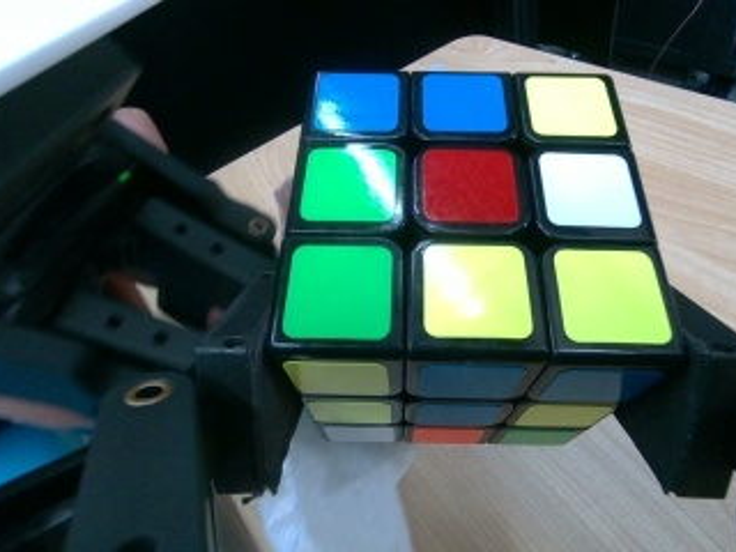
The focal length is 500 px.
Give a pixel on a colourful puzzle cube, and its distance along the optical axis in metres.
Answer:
(468, 217), 0.063 metres

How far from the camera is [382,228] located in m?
0.06

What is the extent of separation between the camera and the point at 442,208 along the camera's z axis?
6.4cm

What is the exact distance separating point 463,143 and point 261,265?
76 millimetres

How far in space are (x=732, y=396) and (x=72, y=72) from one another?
116 millimetres

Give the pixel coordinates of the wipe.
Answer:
(341, 493)

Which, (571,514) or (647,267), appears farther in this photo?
(571,514)

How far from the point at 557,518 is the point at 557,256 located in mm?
166

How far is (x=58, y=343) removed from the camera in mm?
102

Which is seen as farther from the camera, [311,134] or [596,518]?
[596,518]

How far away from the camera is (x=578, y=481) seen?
192 millimetres

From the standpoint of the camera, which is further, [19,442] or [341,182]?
[19,442]

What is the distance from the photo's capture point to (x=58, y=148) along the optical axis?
9.1 cm

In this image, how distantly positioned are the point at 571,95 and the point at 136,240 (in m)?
0.11

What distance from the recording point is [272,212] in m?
0.37

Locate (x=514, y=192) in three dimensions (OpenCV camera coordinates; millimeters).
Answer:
(19, -11, 64)

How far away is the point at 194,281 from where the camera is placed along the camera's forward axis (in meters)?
0.14

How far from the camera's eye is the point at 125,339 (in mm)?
110

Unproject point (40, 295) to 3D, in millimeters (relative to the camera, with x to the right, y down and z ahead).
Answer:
(-67, 4, 106)
